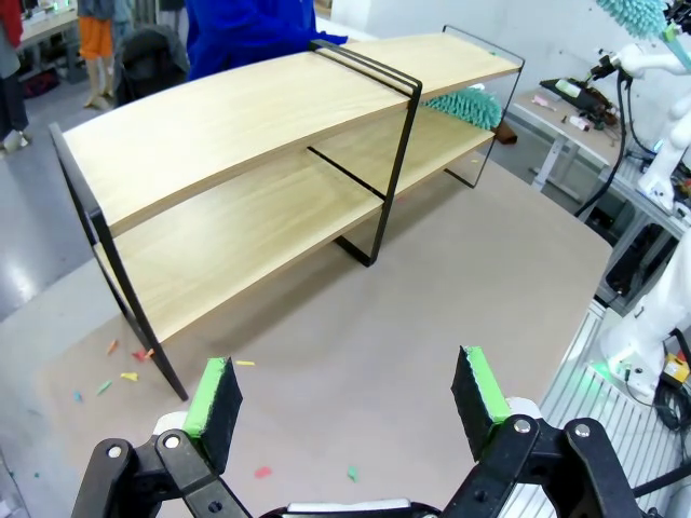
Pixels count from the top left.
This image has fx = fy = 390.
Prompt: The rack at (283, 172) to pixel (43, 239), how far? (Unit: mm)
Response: 1898 mm

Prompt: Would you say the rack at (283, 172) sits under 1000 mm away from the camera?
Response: Yep

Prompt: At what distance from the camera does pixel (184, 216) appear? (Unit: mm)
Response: 534 mm

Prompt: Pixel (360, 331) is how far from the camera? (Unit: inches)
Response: 25.1 in

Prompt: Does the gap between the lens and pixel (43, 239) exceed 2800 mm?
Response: Nope

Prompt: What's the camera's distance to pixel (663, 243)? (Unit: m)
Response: 1.740 m

